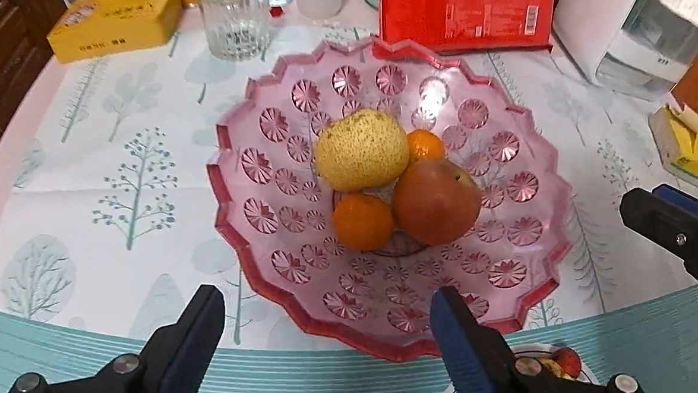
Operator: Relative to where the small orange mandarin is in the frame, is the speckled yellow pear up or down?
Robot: up
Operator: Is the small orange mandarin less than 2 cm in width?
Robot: no
